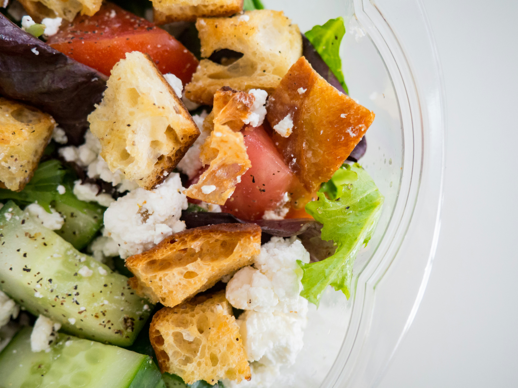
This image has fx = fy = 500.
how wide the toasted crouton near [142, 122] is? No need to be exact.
Edge to edge, the toasted crouton near [142, 122] spans 3cm.
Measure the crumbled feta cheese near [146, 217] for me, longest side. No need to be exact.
The length of the crumbled feta cheese near [146, 217] is about 2cm.
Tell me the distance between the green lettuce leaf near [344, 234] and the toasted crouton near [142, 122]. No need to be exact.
The estimated distance from the toasted crouton near [142, 122] to the green lettuce leaf near [344, 234] is 5cm.
